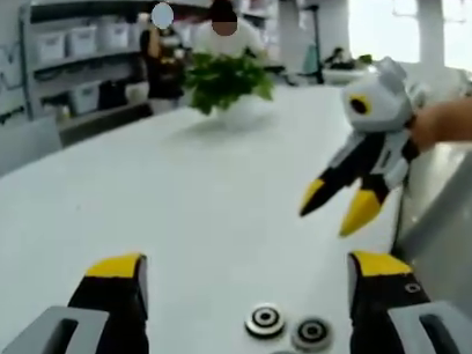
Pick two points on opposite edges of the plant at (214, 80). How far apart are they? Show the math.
True size ≈ 28.7 cm
Edge pixels: (187, 87), (263, 69)
Size in pixels = √((263 − 187)² + (87 − 69)²) = 78 px
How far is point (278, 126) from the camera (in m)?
0.92
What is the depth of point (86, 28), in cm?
165.2
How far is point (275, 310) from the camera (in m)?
0.22
